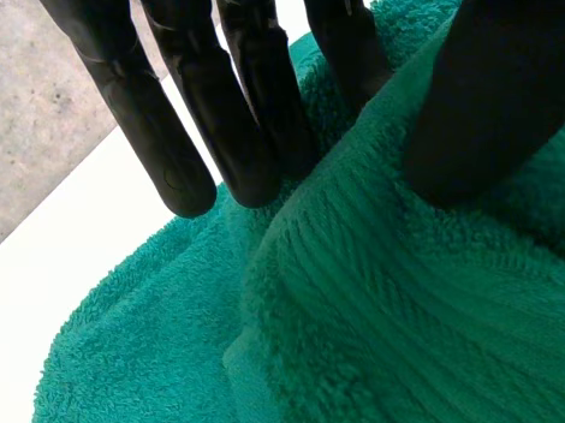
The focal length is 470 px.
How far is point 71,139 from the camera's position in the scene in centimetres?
64.3

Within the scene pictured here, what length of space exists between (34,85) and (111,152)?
144mm

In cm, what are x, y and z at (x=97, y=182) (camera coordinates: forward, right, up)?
(50.3, -19.0, 3.0)

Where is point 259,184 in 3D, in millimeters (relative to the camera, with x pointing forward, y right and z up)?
(130, -6, 7)

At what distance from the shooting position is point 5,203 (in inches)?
23.04

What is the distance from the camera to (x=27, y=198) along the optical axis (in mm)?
602

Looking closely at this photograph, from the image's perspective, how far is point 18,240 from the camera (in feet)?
1.729

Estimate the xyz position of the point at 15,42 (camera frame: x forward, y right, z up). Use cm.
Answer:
(60.2, -32.7, 20.8)

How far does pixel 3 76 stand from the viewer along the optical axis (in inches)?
23.26

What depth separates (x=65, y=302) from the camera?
1.042 feet

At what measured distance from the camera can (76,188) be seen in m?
0.549

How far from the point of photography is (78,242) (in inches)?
15.48

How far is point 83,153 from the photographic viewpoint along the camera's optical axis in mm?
651

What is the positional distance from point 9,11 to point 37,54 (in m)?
0.055
